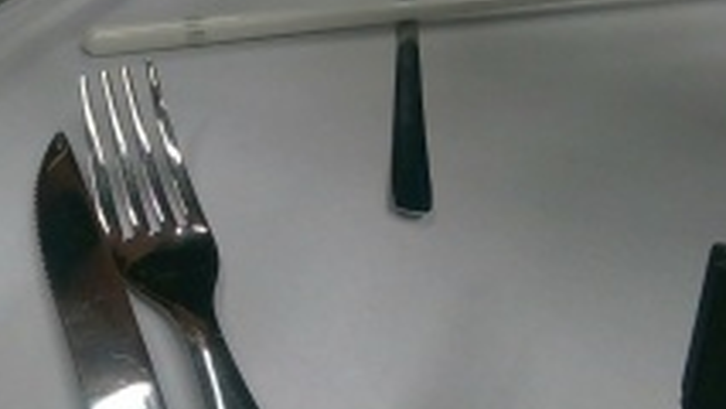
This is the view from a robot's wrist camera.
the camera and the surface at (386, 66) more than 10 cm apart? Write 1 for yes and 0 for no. 1
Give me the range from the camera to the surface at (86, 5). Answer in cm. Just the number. 22.6
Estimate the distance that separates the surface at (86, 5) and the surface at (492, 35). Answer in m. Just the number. 0.135
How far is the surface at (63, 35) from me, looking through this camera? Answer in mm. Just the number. 214
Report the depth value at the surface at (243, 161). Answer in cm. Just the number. 19.5
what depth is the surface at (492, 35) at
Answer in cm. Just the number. 26.1
